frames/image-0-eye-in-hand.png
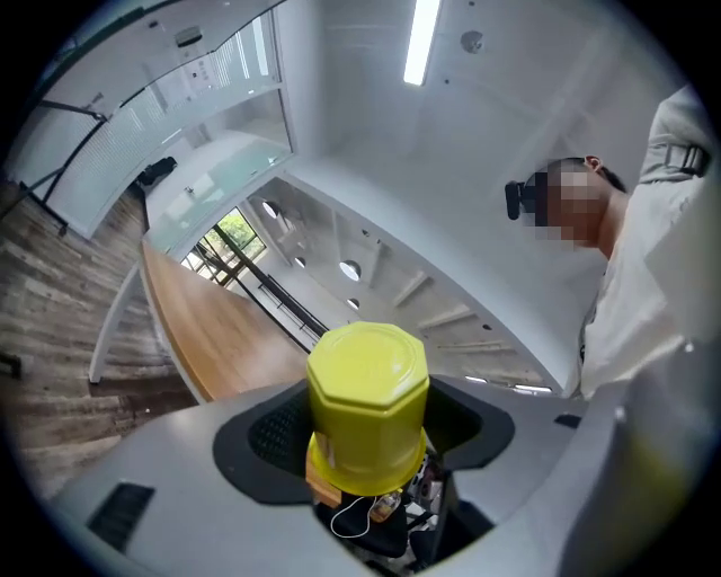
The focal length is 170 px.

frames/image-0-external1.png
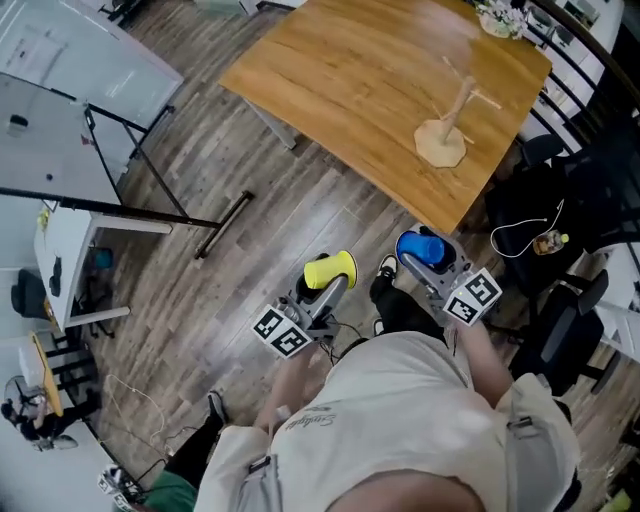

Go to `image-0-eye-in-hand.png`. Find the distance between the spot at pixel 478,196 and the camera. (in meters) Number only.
2.02
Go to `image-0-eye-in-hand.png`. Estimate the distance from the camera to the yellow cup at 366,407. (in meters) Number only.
0.06
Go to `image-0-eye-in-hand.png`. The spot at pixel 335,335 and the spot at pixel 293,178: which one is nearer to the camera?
spot at pixel 335,335
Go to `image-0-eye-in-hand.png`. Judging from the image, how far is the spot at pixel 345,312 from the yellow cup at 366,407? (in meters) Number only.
7.01
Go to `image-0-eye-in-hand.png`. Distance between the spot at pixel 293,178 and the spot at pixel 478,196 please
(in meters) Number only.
2.67
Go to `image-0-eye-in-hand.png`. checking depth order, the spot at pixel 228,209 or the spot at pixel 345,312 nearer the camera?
spot at pixel 228,209
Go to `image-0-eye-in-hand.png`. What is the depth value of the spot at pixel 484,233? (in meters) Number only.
1.89
